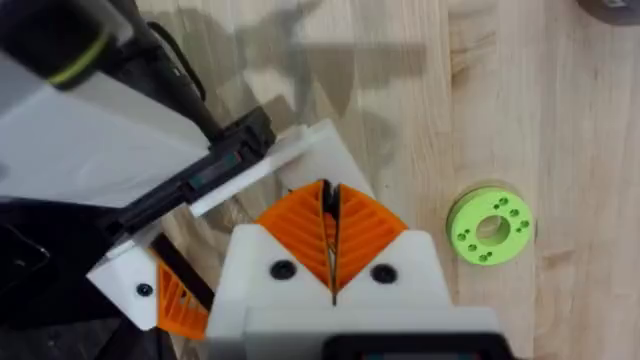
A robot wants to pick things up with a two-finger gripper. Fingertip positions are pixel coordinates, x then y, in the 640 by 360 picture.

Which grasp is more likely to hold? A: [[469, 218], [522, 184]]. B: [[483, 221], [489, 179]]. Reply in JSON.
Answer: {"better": "B", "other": "finger_hits_object"}

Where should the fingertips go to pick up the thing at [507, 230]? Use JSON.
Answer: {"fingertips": [[487, 220], [523, 189]]}

